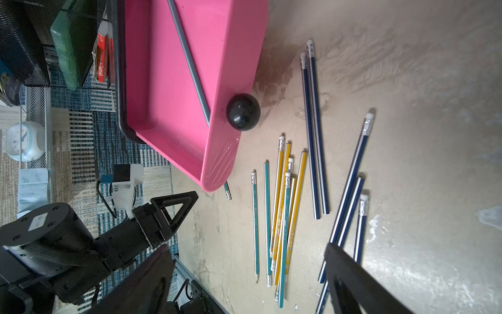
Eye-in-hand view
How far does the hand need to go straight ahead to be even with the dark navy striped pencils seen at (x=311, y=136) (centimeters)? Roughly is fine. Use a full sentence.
Moving straight along its axis, the tool tip reaches the level of the dark navy striped pencils seen at (x=311, y=136) after 14 cm.
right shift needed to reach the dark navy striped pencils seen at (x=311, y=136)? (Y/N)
Y
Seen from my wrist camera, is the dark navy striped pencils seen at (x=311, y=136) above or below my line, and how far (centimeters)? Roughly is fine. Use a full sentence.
According to the wrist camera, the dark navy striped pencils seen at (x=311, y=136) sits relative to the claw's center line at 1 cm up.
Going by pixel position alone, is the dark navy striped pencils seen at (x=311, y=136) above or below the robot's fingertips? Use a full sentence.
In the shot, the dark navy striped pencils seen at (x=311, y=136) is above the robot's fingertips.
